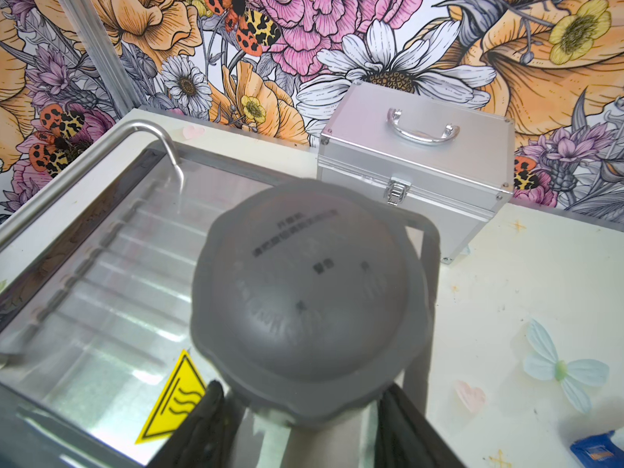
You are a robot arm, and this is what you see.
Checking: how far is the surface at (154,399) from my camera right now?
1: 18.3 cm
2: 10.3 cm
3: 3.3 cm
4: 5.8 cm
2
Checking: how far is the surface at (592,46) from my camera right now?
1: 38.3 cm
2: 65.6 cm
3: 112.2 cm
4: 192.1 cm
1
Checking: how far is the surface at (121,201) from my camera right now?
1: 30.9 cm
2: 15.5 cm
2
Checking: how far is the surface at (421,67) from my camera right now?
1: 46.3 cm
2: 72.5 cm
1
